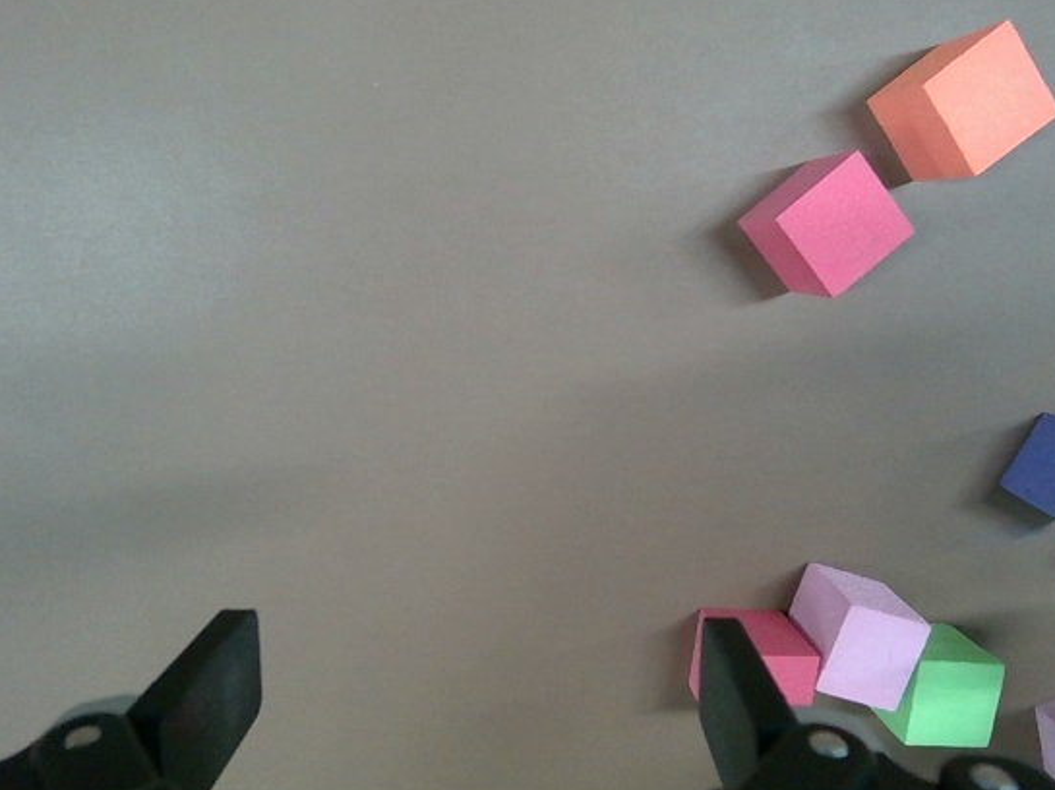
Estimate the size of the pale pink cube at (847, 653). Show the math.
True size ≈ 8.1 cm
Edges: (832, 694), (874, 582)
Size in pixels = √((874 - 832)² + (694 - 582)²) = 120 px
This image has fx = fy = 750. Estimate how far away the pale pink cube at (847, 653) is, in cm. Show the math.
Distance = focal length · true size / size in pixels = 750 · 8.1 / 120 = 50.6 cm
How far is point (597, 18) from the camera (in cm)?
44.7
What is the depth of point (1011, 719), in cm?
56.5
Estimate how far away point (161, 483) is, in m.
0.474
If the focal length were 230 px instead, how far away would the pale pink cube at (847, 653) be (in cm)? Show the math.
Distance = focal length · true size / size in pixels = 230 · 8.1 / 120 = 15.5 cm
